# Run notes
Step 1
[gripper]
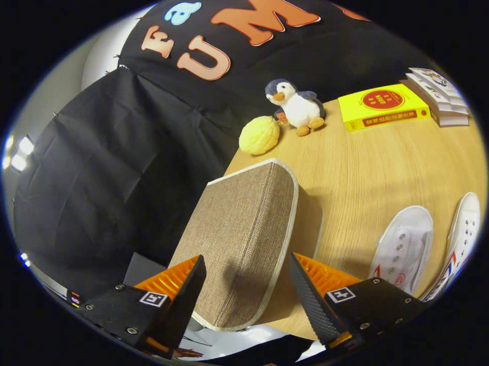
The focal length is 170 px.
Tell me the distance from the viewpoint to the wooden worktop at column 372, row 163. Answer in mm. 273 millimeters
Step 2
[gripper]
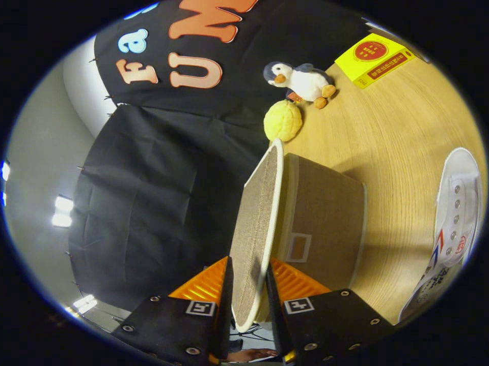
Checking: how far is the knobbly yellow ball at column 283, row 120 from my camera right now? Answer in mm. 523 millimeters
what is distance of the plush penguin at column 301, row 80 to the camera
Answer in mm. 397 millimeters
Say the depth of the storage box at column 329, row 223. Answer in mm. 179 millimeters
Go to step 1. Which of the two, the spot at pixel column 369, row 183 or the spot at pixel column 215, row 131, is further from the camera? the spot at pixel column 215, row 131
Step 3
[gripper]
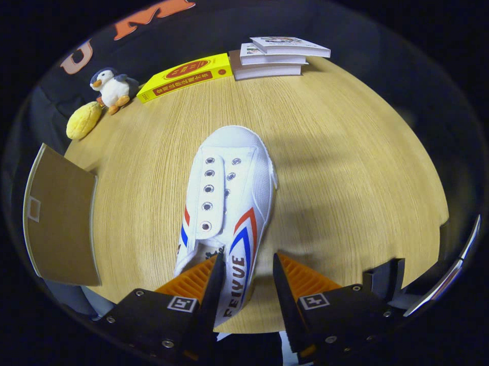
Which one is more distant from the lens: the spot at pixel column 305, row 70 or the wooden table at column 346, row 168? the spot at pixel column 305, row 70
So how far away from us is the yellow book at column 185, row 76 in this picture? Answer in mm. 317 millimeters
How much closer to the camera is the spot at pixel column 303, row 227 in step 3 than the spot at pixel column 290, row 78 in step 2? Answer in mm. 242 millimeters
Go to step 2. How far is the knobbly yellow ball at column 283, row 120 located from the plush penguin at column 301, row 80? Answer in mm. 176 millimeters
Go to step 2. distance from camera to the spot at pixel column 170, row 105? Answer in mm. 1048 millimeters
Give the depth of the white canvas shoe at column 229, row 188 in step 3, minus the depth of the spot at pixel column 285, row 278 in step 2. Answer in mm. 49 millimeters
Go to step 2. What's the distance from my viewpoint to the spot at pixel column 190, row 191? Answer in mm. 1049 millimeters
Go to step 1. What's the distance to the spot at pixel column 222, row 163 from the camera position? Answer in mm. 1144 millimeters
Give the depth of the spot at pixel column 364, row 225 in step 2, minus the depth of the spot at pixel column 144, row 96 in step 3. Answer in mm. -122 millimeters
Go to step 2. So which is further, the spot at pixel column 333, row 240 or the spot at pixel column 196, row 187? the spot at pixel column 196, row 187
